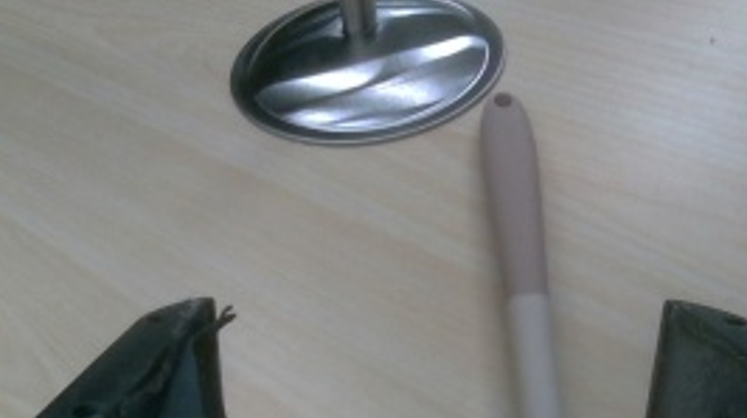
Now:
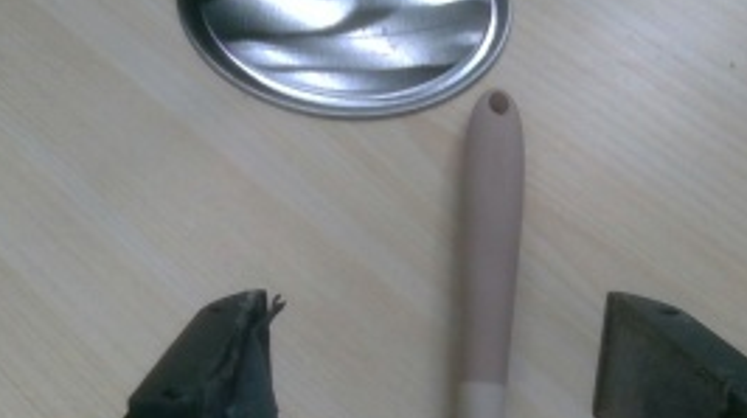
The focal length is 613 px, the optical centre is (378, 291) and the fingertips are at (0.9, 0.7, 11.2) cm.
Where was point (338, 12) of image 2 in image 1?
[362, 77]
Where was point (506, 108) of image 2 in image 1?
[510, 102]
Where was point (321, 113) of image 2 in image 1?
[357, 142]
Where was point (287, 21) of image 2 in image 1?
[321, 87]
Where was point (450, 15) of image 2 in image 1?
[456, 59]
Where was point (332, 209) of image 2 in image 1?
[374, 207]
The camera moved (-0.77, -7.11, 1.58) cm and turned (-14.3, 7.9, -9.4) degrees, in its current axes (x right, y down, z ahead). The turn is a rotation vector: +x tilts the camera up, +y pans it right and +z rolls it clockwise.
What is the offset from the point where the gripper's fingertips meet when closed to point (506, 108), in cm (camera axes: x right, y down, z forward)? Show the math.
Match in image 1: (510, 102)
Lens distortion: small
With the camera's turn undone = (510, 102) rotated by (14.3, -7.9, 9.4) degrees = (478, -55)
Shift in y = -55 − 108 = -163 px
Pixels from centre = -55 − 291 = -346 px
Depth = (focal length × move down − pixels from centre × move ahead) ÷ shift = (613 × (-7.11) − (-346) × 1.58) ÷ (-163) = (-4358.43 − (-546.68)) ÷ (-163) = -3811.75 ÷ (-163) = 23.4 cm
Right of the camera = (x − centre x) × depth ÷ focal length = (506 − 378) × 23.4 ÷ 613 = 4.9 cm
Down from the camera = (y − centre y) × depth ÷ focal length = (108 − 291) × 23.4 ÷ 613 = -7.0 cm
Offset = (right, down, depth) − fingertips = (4.9, -7.0, 23.4) − (0.9, 0.7, 11.2) = (4.0, -7.7, 12.2) cm
Would the fingertips close on that exact spot? no
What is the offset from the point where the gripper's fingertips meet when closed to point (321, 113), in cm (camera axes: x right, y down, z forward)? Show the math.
Match in image 1: (357, 142)
Lens distortion: small
With the camera's turn undone = (357, 142) rotated by (14.3, -7.9, 9.4) degrees = (306, -46)
Shift in y = -46 − 113 = -159 px
Pixels from centre = -46 − 291 = -337 px
Depth = (focal length × move down − pixels from centre × move ahead) ÷ shift = (613 × (-7.11) − (-337) × 1.58) ÷ (-159) = (-4358.43 − (-532.46)) ÷ (-159) = -3825.97 ÷ (-159) = 24.1 cm
Right of the camera = (x − centre x) × depth ÷ focal length = (321 − 378) × 24.1 ÷ 613 = -2.2 cm
Down from the camera = (y − centre y) × depth ÷ focal length = (113 − 291) × 24.1 ÷ 613 = -7.0 cm
Offset = (right, down, depth) − fingertips = (-2.2, -7.0, 24.1) − (0.9, 0.7, 11.2) = (-3.1, -7.7, 12.9) cm
Would the fingertips close on that exact spot? no
